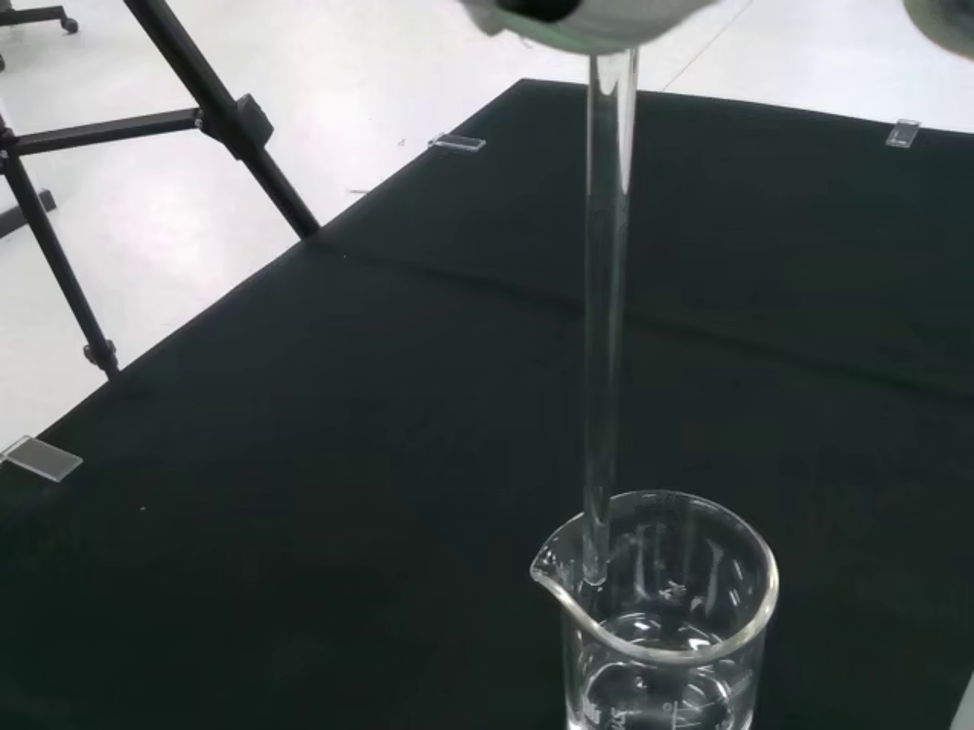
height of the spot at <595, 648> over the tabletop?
Its height is 3.5 inches.
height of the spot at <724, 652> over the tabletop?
Its height is 3.7 inches.
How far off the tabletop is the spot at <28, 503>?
It's 0.0 inches up.
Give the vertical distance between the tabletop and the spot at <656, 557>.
Its height is 2.9 inches.
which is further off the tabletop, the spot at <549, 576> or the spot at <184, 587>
The spot at <549, 576> is higher.
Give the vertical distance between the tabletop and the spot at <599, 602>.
Its height is 2.2 inches.
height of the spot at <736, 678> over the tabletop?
It's 2.7 inches up.
